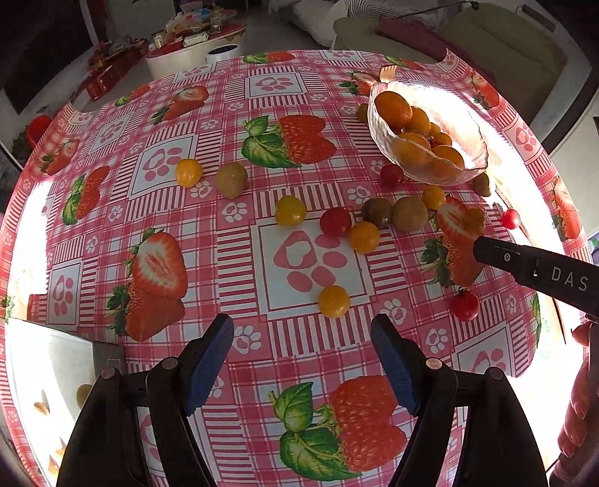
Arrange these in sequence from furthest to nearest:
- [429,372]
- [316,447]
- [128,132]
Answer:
1. [128,132]
2. [316,447]
3. [429,372]

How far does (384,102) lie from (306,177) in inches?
3.78

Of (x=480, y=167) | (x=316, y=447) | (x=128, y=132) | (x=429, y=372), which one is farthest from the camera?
(x=128, y=132)

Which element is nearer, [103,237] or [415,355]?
[415,355]

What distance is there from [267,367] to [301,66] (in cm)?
37.3

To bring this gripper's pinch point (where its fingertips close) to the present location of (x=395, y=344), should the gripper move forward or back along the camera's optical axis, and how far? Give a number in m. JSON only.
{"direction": "back", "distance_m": 0.048}

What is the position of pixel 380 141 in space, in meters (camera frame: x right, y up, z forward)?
(0.065, 0.094, 0.166)

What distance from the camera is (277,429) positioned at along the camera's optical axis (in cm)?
11.3

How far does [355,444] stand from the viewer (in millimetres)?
109

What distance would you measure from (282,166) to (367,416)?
0.644 ft

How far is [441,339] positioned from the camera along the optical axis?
134 mm

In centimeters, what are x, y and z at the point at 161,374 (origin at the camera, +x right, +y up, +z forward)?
(-4.9, -4.1, 6.2)

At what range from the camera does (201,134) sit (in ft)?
0.652

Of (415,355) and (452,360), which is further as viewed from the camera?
(452,360)

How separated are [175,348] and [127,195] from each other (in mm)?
154

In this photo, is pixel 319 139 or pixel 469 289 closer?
pixel 469 289

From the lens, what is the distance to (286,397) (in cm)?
12.1

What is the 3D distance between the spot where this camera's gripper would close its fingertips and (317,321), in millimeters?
15

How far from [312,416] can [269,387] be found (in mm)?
33

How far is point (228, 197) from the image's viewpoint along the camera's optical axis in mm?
163

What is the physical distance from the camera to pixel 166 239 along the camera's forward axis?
0.156 m

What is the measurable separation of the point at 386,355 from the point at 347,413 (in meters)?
0.065

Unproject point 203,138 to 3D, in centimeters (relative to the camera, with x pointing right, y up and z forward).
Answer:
(-10.0, 11.9, 19.7)

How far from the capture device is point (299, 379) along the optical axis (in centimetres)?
12.6

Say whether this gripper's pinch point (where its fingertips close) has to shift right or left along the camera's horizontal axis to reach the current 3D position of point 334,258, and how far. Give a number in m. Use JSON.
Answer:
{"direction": "right", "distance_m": 0.022}

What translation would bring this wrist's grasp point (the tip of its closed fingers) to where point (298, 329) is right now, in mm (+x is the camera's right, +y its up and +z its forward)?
(-2, -11, 7)

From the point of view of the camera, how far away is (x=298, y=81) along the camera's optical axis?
0.239 metres
